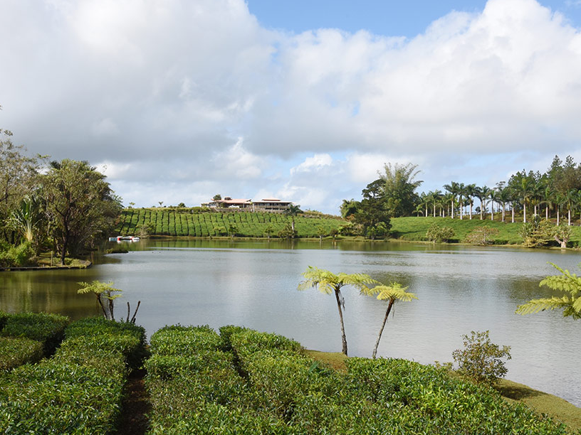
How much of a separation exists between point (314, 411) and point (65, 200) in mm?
41277

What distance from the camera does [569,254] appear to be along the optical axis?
226 feet

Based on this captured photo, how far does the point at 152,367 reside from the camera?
358 inches

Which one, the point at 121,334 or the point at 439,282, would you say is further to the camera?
the point at 439,282

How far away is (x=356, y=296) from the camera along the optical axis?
28.9 meters

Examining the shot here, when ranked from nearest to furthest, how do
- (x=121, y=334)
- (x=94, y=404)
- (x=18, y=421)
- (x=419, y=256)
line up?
(x=18, y=421) → (x=94, y=404) → (x=121, y=334) → (x=419, y=256)

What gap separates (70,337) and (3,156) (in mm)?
50492

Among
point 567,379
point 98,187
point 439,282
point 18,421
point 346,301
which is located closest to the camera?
point 18,421

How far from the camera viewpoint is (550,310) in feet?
79.2

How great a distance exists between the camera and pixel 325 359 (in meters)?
13.1

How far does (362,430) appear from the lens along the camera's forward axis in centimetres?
577

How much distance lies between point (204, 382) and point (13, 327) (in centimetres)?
683

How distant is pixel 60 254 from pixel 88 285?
32960 mm

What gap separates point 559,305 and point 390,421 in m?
6.17

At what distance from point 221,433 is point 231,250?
64.6m

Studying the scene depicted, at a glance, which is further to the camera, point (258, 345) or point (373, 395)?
point (258, 345)

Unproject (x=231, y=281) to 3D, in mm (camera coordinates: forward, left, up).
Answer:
(33150, 4165, -4512)

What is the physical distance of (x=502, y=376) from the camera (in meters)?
12.3

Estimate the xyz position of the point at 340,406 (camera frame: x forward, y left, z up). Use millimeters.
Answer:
(6925, -720, -2775)

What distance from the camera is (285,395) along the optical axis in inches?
304

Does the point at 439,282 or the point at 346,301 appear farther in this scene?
the point at 439,282

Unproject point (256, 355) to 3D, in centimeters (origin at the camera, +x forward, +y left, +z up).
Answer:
(1028, 75, -304)

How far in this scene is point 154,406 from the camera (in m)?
6.74
